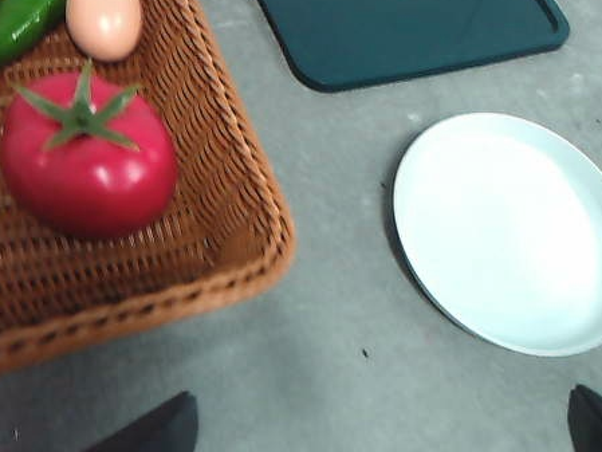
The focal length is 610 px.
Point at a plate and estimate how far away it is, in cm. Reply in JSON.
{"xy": [515, 232], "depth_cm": 43.7}
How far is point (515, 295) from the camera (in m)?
0.413
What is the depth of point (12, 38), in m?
0.349
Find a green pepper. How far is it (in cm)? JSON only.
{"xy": [20, 4], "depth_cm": 35.4}
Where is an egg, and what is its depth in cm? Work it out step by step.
Position in the image: (105, 14)
Edge pixels: (66, 15), (142, 15)
Size in pixels = 142 - 66 = 76 px
Actual size: about 4.3 cm
Distance = focal length * actual size / size in pixels = 610 * 4.3 / 76 = 34.5 cm
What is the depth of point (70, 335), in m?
0.263
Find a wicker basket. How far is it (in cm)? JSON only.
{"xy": [235, 226], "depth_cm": 33.7}
